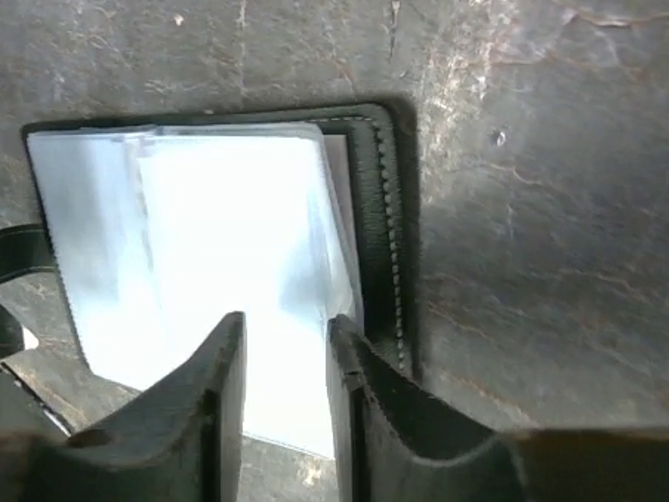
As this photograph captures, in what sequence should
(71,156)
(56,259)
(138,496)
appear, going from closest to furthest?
(138,496), (71,156), (56,259)

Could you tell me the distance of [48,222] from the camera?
21.2 cm

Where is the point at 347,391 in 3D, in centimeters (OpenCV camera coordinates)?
(0.2, 2.3, 9.7)

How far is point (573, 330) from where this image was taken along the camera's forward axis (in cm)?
12.7

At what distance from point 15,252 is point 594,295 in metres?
0.209

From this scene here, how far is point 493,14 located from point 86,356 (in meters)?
0.196

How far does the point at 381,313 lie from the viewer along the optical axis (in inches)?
5.77

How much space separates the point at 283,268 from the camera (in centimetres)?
15.1

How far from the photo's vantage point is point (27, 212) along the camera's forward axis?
23.8 cm

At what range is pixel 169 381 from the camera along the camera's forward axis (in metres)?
0.097

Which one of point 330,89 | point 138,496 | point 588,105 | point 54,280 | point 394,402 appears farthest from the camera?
point 54,280

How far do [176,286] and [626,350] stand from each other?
0.402 feet

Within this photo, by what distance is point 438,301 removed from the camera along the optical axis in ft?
0.468

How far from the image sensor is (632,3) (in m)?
0.102

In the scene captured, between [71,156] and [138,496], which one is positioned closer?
[138,496]

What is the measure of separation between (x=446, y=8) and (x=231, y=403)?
8.9cm

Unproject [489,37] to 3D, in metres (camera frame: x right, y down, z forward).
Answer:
(0.030, -0.042, 0.116)

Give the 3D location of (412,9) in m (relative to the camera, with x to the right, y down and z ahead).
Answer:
(0.016, -0.050, 0.122)

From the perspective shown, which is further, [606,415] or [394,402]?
[606,415]

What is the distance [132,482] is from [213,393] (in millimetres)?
50

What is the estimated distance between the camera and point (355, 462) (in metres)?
0.088

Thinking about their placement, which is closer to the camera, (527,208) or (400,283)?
(527,208)

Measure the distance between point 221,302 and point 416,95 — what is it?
0.268 feet
